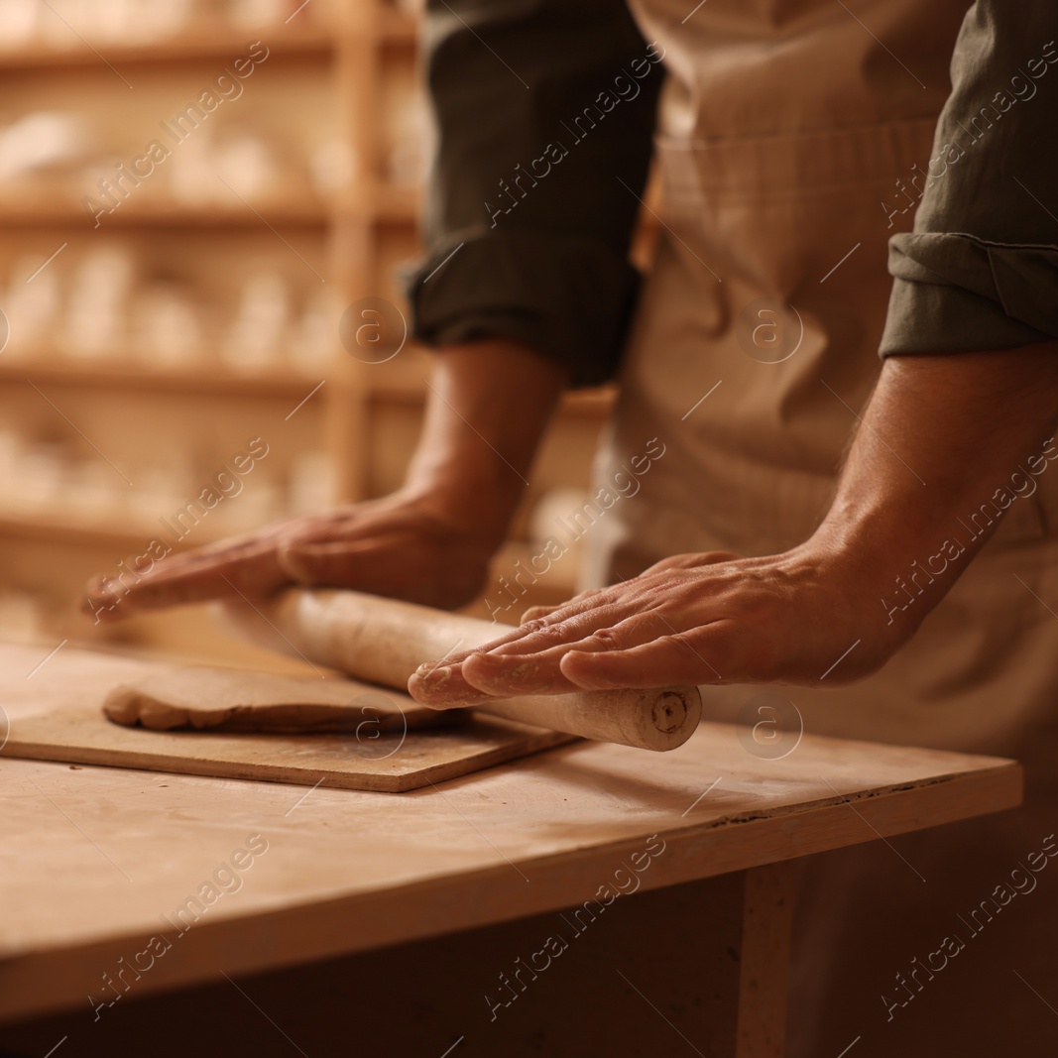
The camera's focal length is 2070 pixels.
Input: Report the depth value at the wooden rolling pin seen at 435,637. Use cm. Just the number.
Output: 93
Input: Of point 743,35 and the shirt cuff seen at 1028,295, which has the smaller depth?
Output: shirt cuff seen at 1028,295
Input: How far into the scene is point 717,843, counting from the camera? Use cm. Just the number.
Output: 77
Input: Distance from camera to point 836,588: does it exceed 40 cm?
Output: yes
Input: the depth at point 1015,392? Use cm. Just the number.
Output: 86
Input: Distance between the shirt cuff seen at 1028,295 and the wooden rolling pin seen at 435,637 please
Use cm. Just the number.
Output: 30
